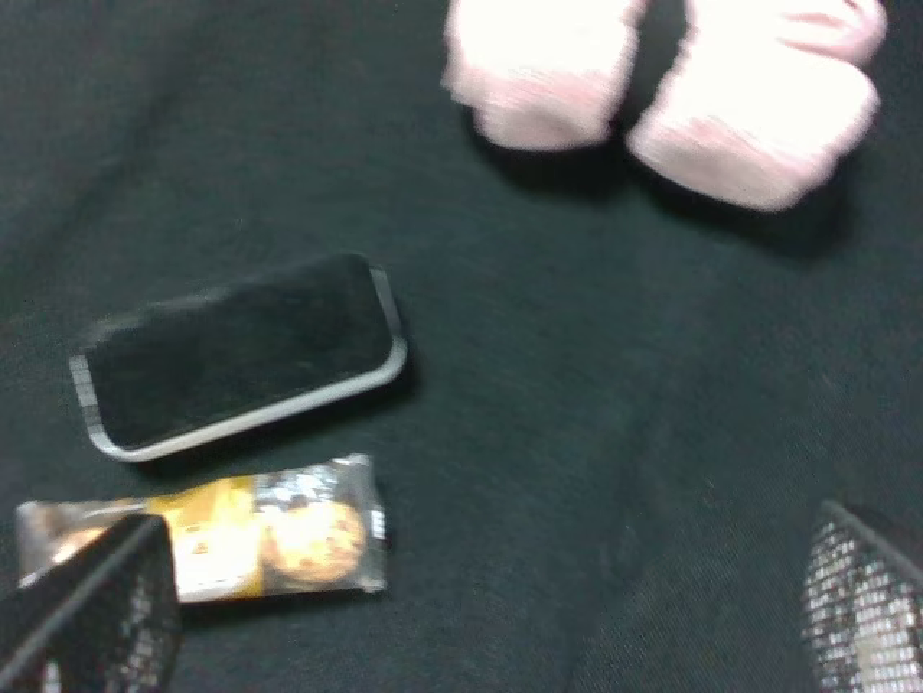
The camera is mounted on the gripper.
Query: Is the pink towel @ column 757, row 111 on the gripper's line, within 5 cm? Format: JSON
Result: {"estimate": false}
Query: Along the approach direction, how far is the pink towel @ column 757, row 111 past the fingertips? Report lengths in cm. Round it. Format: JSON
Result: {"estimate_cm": 28}
